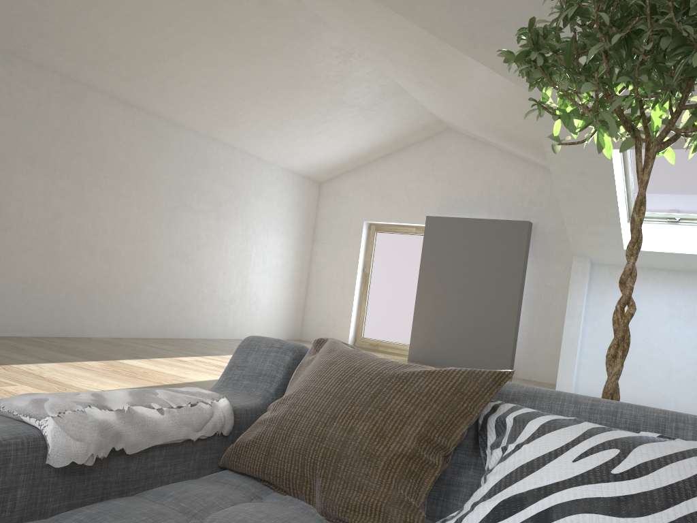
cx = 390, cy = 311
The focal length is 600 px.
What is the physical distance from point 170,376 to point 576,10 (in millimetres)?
4364

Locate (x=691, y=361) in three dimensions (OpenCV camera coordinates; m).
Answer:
(3.50, 0.58, 7.02)

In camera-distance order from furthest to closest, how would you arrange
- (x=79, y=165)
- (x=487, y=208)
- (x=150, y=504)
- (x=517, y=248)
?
(x=487, y=208) → (x=517, y=248) → (x=79, y=165) → (x=150, y=504)

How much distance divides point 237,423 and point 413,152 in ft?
29.1

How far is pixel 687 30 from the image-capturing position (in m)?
1.35

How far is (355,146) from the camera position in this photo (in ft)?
31.0

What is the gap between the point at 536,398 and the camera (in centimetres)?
129

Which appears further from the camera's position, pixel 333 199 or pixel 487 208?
pixel 333 199

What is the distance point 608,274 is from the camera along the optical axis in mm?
7494

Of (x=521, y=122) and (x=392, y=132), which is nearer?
(x=521, y=122)

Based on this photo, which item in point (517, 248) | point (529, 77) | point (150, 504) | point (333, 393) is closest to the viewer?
point (150, 504)

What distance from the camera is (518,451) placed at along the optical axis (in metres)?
1.07

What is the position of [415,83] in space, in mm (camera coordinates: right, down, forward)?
(303, -2743, 7263)

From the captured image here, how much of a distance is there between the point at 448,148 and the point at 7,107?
19.4ft

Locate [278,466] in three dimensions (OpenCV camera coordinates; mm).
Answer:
(-228, 317, 1235)

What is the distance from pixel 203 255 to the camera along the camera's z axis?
8387 millimetres

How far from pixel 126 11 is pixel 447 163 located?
5.13 metres

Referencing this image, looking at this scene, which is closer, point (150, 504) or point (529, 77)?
point (150, 504)

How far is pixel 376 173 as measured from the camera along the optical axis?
397 inches

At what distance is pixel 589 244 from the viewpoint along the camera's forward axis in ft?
23.5

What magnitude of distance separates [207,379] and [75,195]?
3078 mm

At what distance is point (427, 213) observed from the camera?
961cm

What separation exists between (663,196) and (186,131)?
19.3 ft
